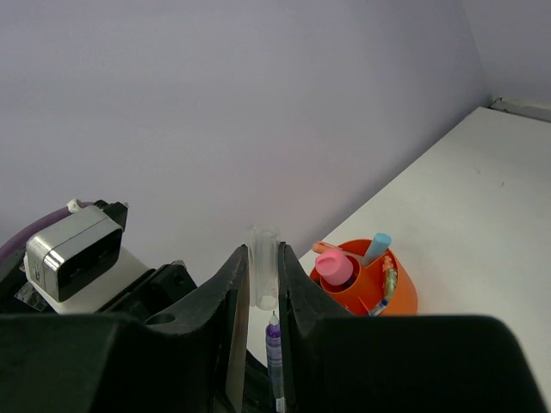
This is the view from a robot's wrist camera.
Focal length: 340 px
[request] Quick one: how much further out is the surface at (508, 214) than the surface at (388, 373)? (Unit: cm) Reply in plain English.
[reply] The distance from the camera to the surface at (508, 214) exceeds that to the surface at (388, 373) by 47.3 cm.
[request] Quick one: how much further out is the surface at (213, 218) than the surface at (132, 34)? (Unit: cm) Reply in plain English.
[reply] The distance from the camera to the surface at (213, 218) exceeds that to the surface at (132, 34) by 17.2 cm.
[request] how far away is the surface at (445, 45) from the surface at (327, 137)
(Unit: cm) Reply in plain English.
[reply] From the surface at (327, 137) to the surface at (445, 45) it is 27.4 cm.
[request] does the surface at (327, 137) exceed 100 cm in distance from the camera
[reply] no
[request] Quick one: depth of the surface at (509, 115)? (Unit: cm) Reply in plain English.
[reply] The depth of the surface at (509, 115) is 62.9 cm.
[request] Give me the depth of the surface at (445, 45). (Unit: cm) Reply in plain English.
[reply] Relative to the camera, the surface at (445, 45) sits at a depth of 62.1 cm.
